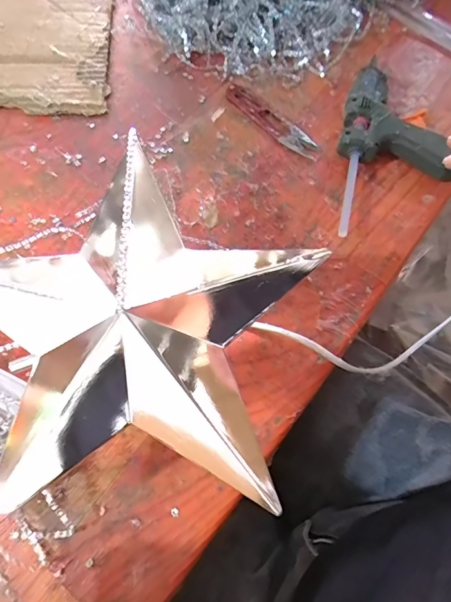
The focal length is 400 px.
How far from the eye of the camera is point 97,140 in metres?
0.389

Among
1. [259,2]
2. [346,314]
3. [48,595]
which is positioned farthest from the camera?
[259,2]

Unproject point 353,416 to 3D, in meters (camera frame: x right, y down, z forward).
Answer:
(0.123, 0.112, 0.382)

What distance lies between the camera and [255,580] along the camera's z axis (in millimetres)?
345

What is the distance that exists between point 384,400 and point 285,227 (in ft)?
0.642

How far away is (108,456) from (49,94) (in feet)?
1.162

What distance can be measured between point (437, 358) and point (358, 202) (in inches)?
13.23

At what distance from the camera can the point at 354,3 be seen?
437 millimetres

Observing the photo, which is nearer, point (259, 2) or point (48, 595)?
point (48, 595)

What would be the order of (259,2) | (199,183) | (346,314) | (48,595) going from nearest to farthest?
(48,595) < (346,314) < (199,183) < (259,2)

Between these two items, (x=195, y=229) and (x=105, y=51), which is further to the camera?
(x=105, y=51)

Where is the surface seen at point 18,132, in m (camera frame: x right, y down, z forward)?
(-0.205, -0.167, 0.392)

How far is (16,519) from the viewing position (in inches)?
10.68

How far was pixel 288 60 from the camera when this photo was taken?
0.410 metres

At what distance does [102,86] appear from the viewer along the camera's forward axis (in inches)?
16.10

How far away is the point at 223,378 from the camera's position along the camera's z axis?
0.238 m

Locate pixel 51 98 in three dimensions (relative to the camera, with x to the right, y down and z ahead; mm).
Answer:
(-175, -204, 400)

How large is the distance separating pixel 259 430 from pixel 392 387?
0.182 meters

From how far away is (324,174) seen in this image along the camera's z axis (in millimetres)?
374

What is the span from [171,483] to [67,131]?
13.36 inches

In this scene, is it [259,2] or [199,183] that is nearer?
[199,183]

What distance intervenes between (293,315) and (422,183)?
18.4 centimetres

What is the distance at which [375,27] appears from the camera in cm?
44.3
